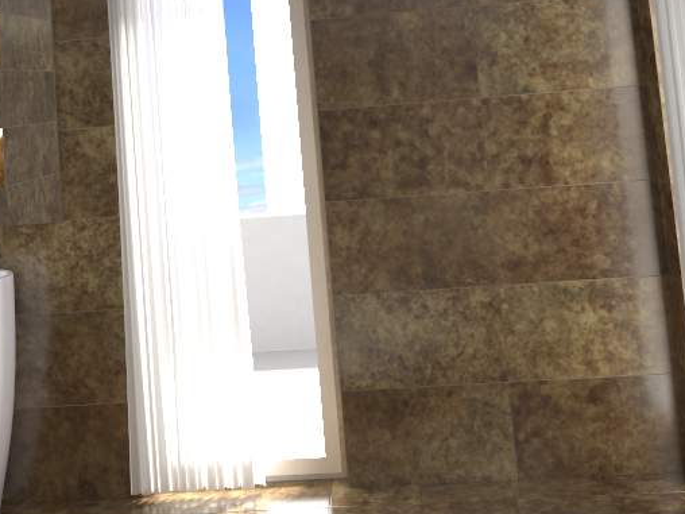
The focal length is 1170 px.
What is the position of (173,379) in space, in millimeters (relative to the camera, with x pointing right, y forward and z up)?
(-663, 4768, -461)

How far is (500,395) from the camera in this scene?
4738 mm

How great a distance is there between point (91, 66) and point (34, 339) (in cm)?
109

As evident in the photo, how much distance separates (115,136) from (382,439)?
1545 mm

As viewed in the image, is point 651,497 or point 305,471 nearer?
point 651,497

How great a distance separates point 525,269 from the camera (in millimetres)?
4668

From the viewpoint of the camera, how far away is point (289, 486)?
16.0 feet

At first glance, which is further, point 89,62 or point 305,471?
point 305,471

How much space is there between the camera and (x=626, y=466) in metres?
4.76

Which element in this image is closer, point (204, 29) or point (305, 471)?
point (204, 29)

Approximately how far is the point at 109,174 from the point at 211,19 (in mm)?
741

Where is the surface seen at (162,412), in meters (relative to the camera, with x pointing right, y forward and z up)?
(-0.70, 4.74, -0.58)

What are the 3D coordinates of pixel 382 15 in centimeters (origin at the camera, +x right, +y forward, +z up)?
(16, 455, 93)

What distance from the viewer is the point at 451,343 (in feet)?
15.5

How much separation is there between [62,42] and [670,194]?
2407 mm

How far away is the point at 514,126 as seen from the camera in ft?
15.1

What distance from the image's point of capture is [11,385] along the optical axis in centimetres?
458

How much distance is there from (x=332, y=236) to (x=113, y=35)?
1171mm

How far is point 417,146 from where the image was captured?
4616 mm

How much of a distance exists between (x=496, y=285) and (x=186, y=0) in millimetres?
1627

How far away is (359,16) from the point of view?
4551 millimetres
